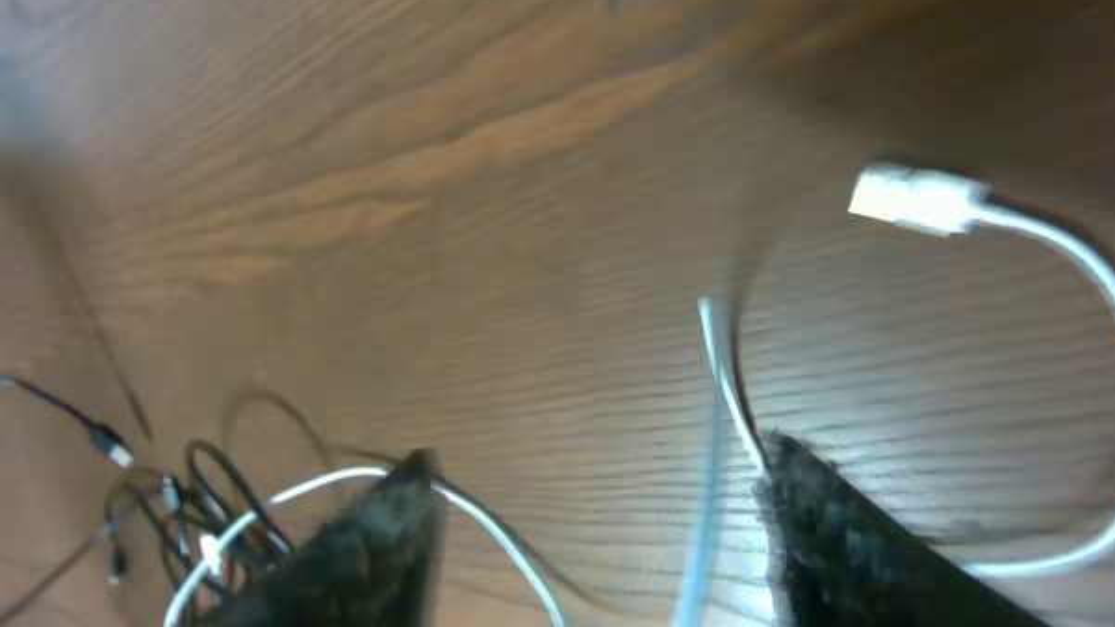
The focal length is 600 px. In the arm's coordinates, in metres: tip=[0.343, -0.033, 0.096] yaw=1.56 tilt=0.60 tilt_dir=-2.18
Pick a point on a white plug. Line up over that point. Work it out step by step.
White plug: pixel (930, 201)
Going straight down, the gripper lands at: (762, 370)
Gap right in the picture ≈ 0.043 m
Gap up in the picture ≈ 0.052 m
Picture right, in the arm's axes = (cos(yaw), sin(yaw)) = (cos(1.56), sin(1.56)) = (0.011, 1.000)
Picture up, in the arm's axes = (-sin(yaw), cos(yaw)) = (-1.000, 0.011)
Move = gap right * picture right + gap up * picture up = 0.043 * (0.011, 1.000) + 0.052 * (-1.000, 0.011) = (-0.052, 0.044) m
Target = tip + move = (0.343, -0.033) + (-0.052, 0.044) = (0.291, 0.011) m
Length of the move = sqrt((-0.052)^2 + 0.044^2) = 0.068 m
Lined up before moving (within 0.02 m)? 0.068 >= 0.02, so no
